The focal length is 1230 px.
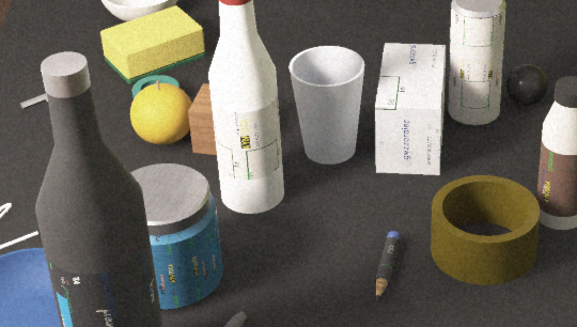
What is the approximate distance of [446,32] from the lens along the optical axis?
140.3cm

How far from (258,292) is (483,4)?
35.9cm

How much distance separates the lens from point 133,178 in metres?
0.88

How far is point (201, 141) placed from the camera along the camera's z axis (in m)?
1.23

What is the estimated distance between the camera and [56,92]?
81.3 centimetres

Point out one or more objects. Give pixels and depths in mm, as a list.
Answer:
- bowl (9,304): 1072 mm
- box (410,109): 1149 mm
- bottle (565,156): 1067 mm

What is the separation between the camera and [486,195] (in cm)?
111.1

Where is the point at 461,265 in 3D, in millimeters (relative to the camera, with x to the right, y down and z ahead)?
(149, 88, 1059)

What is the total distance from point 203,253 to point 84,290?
0.17 m

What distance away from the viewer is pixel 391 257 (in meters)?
1.08

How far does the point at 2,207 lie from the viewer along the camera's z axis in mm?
1182

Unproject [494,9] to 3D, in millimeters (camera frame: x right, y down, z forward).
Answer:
(197, -148, 1176)

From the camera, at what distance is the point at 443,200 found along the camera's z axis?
1086 mm

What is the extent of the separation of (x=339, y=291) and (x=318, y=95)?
19.6 cm

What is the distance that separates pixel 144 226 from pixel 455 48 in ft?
1.45
